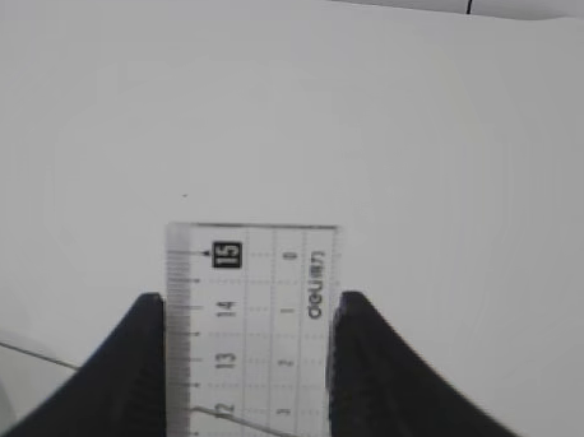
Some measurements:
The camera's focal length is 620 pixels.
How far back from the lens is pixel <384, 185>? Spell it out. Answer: Twenty inches.
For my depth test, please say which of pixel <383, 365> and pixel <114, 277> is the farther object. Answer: Pixel <114, 277>.
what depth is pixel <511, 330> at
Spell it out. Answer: Sixteen inches.
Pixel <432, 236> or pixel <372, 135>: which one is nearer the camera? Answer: Pixel <432, 236>.
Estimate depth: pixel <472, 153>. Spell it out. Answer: Twenty-two inches.
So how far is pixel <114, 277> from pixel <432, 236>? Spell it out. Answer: Nine inches.
